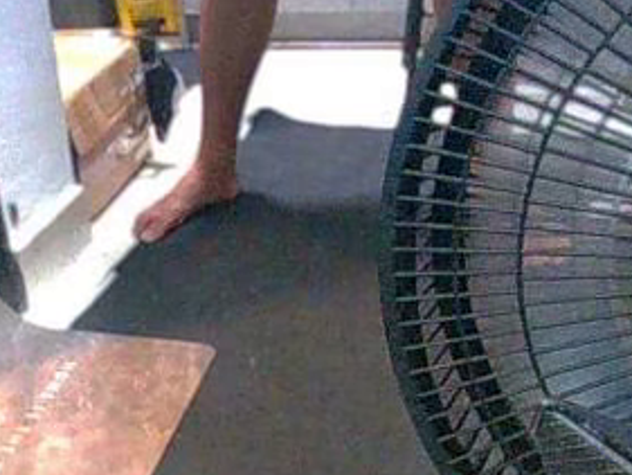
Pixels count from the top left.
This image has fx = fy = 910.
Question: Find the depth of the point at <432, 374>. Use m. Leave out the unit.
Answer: 0.336

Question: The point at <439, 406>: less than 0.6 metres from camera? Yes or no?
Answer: Yes

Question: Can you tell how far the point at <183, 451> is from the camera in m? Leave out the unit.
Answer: 0.929

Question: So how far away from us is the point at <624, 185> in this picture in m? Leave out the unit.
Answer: 0.320

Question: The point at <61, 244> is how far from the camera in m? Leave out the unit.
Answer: 1.262

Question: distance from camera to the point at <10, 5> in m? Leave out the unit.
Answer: 1.113

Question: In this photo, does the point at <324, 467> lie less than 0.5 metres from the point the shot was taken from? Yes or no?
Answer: No

